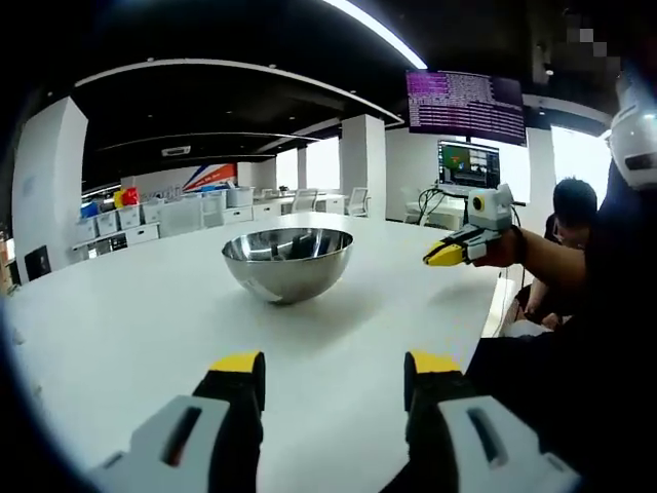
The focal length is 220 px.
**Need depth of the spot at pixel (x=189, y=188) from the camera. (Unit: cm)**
about 590.7cm

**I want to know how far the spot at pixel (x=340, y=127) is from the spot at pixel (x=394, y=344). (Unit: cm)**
about 568.6cm

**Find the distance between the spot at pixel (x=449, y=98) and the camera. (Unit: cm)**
about 72.2cm

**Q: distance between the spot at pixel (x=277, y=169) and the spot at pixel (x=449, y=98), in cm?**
about 609.0cm

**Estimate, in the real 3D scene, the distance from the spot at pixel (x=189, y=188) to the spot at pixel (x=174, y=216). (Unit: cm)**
about 644.5cm

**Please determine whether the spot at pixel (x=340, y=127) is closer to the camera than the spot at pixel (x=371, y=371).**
nope

